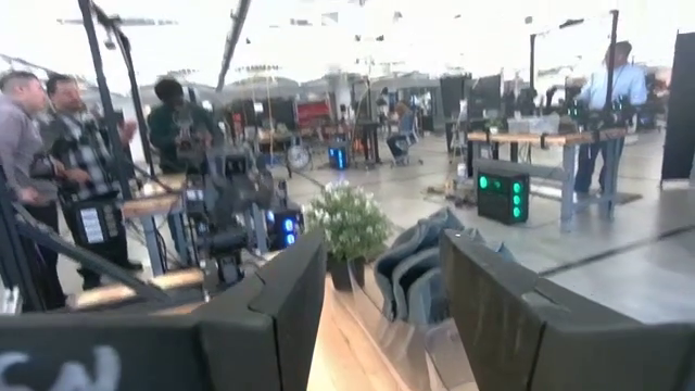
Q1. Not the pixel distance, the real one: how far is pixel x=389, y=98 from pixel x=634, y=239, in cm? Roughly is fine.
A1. approx. 294 cm

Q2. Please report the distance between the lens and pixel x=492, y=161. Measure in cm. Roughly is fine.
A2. approx. 340 cm

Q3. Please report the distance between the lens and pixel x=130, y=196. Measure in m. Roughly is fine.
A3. approx. 2.06 m

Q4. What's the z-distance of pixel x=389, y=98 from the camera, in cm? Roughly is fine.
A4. approx. 455 cm

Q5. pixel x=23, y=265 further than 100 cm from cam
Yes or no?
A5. no

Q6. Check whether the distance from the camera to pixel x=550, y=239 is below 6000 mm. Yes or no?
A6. yes

